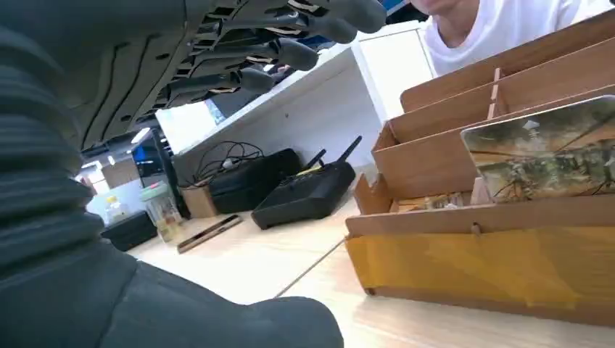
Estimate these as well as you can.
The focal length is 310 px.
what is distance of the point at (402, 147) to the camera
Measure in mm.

Roughly 268 millimeters.

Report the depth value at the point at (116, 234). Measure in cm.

98.5 centimeters, roughly.

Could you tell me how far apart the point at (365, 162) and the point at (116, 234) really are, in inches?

Approximately 32.3 inches.

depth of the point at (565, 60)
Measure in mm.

That's 218 millimeters.

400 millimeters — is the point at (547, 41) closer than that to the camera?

Yes

